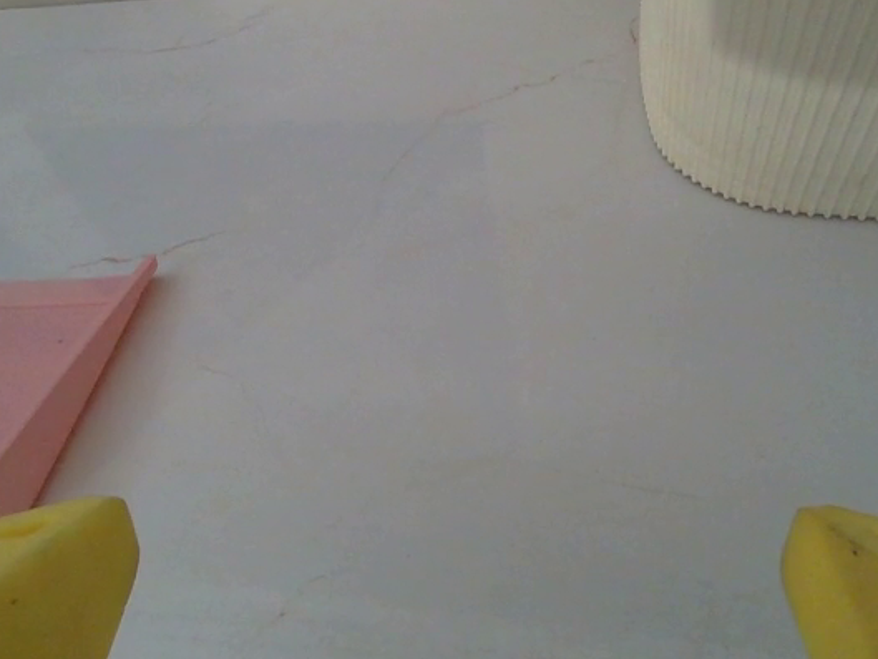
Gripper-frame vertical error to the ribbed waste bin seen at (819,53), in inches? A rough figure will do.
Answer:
2 in up
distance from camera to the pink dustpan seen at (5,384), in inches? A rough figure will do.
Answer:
9 in
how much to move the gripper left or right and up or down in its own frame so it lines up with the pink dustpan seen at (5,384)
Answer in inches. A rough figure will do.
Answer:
6 in left / 2 in down
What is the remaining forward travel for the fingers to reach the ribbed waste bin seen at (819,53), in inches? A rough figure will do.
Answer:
5 in
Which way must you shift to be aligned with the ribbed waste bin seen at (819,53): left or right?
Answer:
Right
